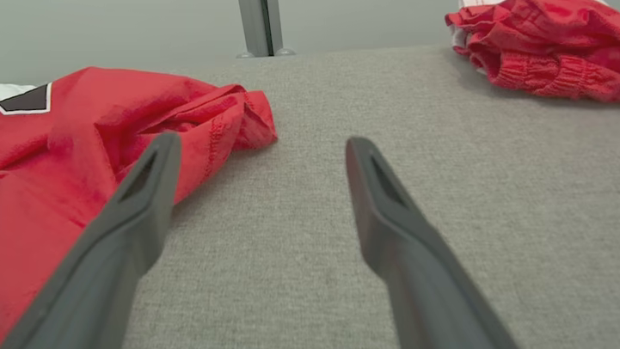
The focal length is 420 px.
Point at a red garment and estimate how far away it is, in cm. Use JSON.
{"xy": [555, 45], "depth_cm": 27.1}
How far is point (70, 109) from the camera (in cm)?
26.3
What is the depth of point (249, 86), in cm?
35.9
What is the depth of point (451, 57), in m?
0.370
